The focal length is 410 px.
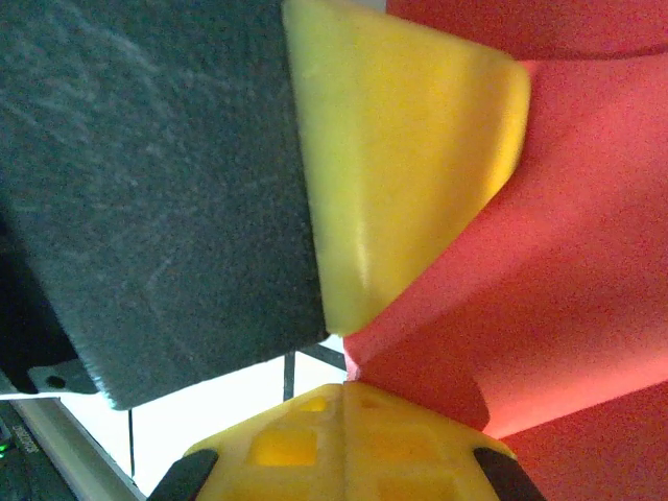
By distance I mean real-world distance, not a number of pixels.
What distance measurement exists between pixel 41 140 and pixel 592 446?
8.2 cm

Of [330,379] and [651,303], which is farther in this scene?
[330,379]

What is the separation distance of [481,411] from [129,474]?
18.4cm

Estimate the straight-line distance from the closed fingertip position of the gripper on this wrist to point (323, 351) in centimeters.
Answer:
1.4

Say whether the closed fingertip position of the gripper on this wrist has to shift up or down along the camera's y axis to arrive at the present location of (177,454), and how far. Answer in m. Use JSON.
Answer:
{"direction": "down", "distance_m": 0.042}

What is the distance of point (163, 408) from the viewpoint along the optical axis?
0.528ft

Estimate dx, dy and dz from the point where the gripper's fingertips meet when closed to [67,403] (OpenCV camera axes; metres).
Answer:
(-0.160, 0.054, 0.149)

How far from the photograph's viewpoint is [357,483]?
0.177ft

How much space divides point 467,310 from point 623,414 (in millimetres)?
27

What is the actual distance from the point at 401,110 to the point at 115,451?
225mm

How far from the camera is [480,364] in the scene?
7.2 cm

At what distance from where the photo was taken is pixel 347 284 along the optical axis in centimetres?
4.5

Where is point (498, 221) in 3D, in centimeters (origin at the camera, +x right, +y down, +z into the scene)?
(2.7, -0.5, 6.7)

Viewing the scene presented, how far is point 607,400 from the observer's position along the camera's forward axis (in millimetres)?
61

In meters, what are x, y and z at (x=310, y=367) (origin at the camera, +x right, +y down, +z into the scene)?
(-0.006, 0.028, 0.104)

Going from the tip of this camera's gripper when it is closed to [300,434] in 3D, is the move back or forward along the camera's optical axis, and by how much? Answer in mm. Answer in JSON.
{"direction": "back", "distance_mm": 24}

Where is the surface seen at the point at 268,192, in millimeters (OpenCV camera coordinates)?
(-6, -6, 38)

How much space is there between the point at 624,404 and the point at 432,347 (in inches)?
1.18

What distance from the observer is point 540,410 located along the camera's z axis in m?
0.067

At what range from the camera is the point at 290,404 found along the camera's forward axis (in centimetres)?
7.9

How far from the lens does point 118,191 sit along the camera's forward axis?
0.039 m

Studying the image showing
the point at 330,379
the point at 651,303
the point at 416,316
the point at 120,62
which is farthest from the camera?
the point at 330,379

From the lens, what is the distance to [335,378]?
0.099m

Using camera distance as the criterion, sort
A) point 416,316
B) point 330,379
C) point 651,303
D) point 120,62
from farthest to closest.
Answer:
point 330,379 → point 416,316 → point 651,303 → point 120,62

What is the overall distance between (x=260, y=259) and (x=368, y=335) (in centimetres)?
4.8
